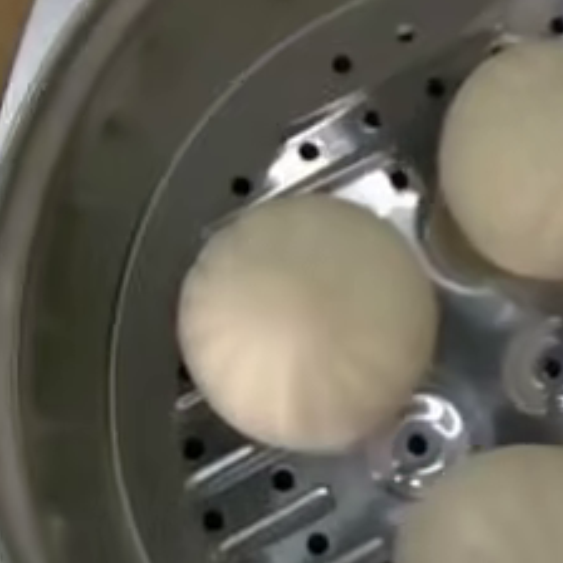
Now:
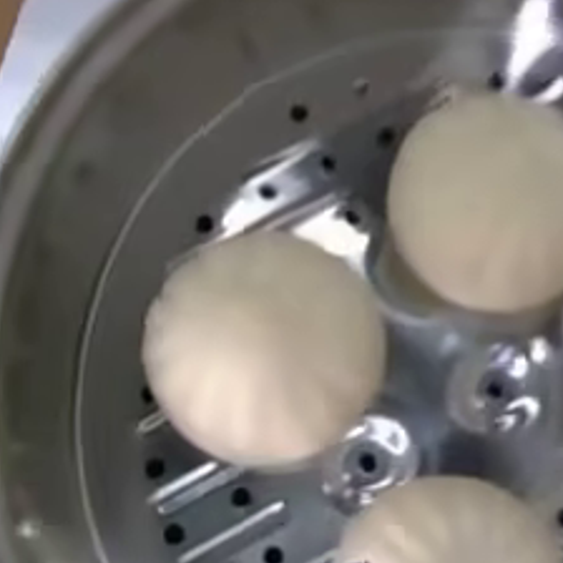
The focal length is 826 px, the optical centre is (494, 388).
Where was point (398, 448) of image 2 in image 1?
[450, 430]
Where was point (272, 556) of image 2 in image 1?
[316, 544]
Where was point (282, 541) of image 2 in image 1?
[326, 528]
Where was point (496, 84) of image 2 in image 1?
[557, 29]
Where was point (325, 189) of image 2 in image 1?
[370, 148]
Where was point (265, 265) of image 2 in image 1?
[306, 231]
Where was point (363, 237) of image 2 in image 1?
[411, 200]
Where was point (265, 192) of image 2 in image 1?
[305, 151]
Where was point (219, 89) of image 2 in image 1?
[256, 36]
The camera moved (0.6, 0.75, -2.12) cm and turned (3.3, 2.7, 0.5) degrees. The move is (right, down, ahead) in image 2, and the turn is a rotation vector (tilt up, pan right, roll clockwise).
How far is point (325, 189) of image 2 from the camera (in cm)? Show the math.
Match in image 1: (370, 148)
Lens distortion: small
With the camera's turn undone = (370, 148) rotated by (-3.3, -2.7, -0.5) degrees = (330, 198)
Shift in y = 198 − 189 = 9 px, too small to triangulate
Estimated depth ≈ 30.1 cm
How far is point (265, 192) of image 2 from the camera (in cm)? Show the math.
Match in image 1: (305, 151)
Lens distortion: small
With the camera's turn undone = (305, 151) rotated by (-3.3, -2.7, -0.5) degrees = (265, 201)
Shift in y = 201 − 192 = 9 px, too small to triangulate
Estimated depth ≈ 29.9 cm
